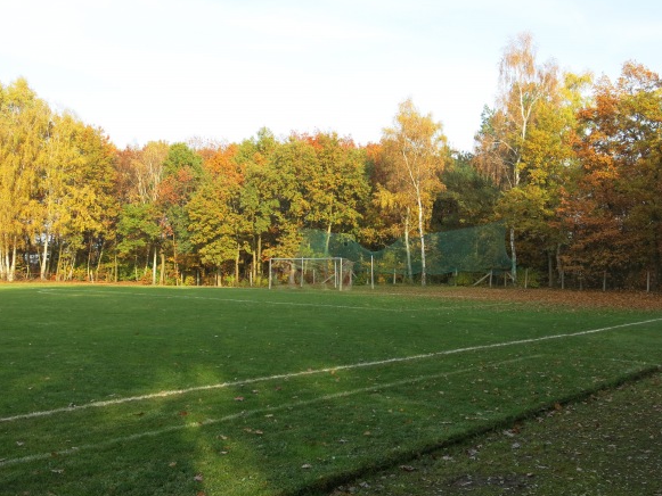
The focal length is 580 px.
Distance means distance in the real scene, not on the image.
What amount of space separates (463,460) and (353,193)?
41303 millimetres

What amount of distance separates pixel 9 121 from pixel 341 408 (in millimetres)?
47614

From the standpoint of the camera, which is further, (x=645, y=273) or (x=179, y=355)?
(x=645, y=273)

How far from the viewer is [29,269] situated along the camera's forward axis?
2013 inches

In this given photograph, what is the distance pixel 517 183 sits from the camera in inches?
1491

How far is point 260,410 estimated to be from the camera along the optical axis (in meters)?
6.16

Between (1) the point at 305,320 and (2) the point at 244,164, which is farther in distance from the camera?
(2) the point at 244,164

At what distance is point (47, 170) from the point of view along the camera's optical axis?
4566 cm

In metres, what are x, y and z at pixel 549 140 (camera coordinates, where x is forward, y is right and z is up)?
(36.51, 13.71, 6.75)

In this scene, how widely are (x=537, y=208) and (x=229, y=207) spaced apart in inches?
912

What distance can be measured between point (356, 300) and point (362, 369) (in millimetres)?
16234

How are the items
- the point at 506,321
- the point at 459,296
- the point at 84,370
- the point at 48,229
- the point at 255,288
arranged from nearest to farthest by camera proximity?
1. the point at 84,370
2. the point at 506,321
3. the point at 459,296
4. the point at 255,288
5. the point at 48,229

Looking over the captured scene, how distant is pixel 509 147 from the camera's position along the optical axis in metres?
38.3

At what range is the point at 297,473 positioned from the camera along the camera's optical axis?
14.2ft

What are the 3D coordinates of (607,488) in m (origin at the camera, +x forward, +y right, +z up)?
(4.17, 1.98, -1.72)

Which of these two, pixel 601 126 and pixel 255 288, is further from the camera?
pixel 255 288

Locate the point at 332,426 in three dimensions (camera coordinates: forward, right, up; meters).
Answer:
(5.59, 0.01, -1.70)

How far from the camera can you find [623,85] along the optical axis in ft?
103

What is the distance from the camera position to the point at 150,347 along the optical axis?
1055 centimetres

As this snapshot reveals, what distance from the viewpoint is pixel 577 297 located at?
27.6m

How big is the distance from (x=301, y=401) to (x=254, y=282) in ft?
127

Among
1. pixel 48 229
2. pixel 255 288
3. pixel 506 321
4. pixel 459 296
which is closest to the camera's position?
pixel 506 321

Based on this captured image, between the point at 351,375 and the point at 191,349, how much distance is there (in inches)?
139
